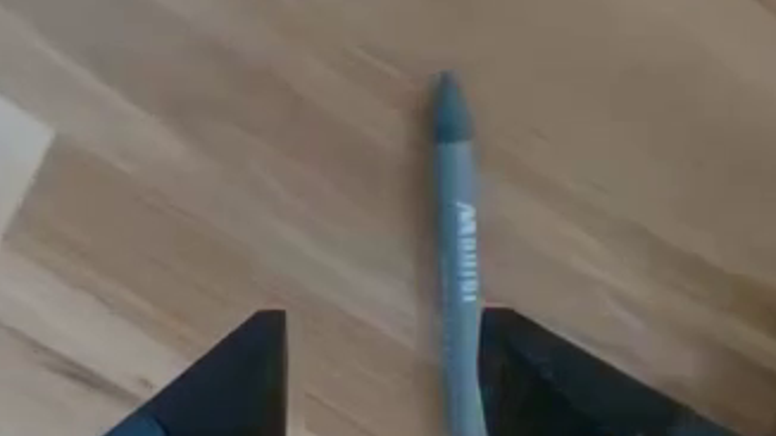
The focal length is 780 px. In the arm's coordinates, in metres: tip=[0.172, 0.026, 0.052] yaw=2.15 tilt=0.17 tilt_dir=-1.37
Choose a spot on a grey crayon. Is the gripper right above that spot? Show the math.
Grey crayon: pixel (451, 110)
Going straight down, the gripper lands at: (413, 210)
Offset right in the image ≈ 0.007 m
Offset up in the image ≈ 0.023 m
Image right, in the arm's axes = (cos(yaw), sin(yaw)) = (cos(2.15), sin(2.15)) = (-0.547, 0.837)
Image up, in the arm's axes = (-sin(yaw), cos(yaw)) = (-0.837, -0.547)
Move = offset right × image right + offset up × image up = 0.007 × (-0.547, 0.837) + 0.023 × (-0.837, -0.547) = (-0.023, -0.007) m
Target = tip + move = (0.172, 0.026) + (-0.023, -0.007) = (0.149, 0.019) m
Distance to move = √((-0.023)² + (-0.007)²) = 0.024 m
Lined up (within 0.02 m)? 0.024 ≥ 0.02, so no
